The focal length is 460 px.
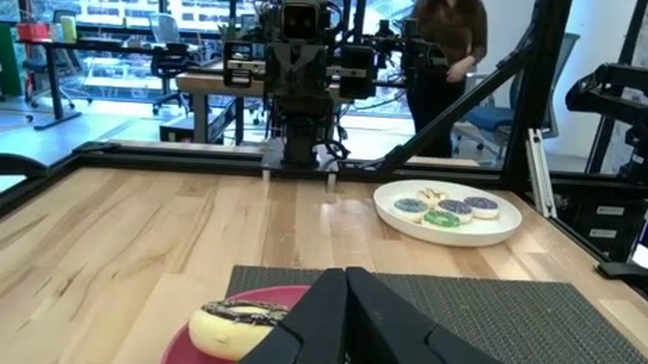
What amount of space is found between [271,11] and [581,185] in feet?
1.948

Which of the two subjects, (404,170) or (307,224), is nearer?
(307,224)

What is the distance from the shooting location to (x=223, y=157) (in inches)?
31.44

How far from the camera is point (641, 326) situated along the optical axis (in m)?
0.422

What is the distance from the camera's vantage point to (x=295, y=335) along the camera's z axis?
6.9cm

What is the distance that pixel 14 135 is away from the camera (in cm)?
353.2

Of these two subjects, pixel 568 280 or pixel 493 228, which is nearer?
pixel 568 280

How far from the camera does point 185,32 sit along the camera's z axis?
377.6 centimetres

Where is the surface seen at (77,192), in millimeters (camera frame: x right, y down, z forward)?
(-349, 15, 628)

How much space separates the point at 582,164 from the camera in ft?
12.514

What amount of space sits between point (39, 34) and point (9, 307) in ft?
13.381

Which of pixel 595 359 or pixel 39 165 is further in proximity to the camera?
pixel 39 165

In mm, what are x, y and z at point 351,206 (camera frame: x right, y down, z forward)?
(39, 36, 658)

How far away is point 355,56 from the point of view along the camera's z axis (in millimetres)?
568

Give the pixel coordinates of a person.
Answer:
(443,25)

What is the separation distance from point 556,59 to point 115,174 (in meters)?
0.721

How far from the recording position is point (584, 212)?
810 millimetres

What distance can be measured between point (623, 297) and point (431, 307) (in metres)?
0.216
